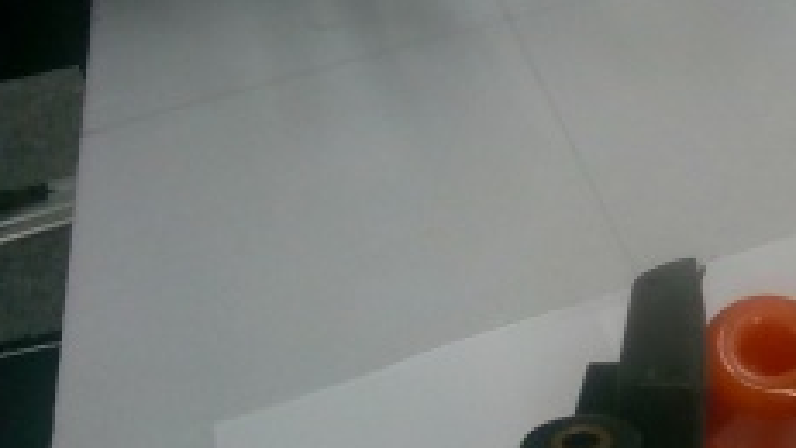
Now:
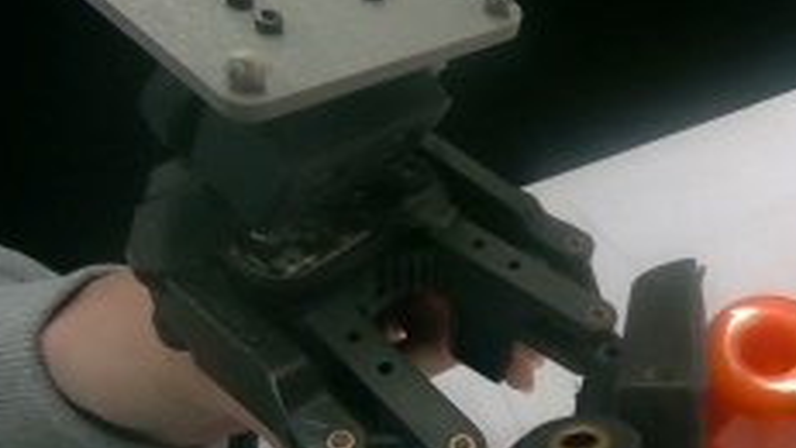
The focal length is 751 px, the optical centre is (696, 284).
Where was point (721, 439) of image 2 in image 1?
moved
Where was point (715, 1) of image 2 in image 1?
out of view
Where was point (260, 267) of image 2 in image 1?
out of view
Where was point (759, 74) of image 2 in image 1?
out of view
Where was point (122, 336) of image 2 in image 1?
out of view
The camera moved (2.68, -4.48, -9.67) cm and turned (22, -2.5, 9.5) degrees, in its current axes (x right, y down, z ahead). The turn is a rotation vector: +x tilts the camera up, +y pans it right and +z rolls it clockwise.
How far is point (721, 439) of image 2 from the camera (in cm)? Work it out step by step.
In image 1: it moved, so can't triangulate
Depth ≈ 9.2 cm
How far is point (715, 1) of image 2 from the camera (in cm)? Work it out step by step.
In image 1: out of view, so can't triangulate
Depth ≈ 85.1 cm
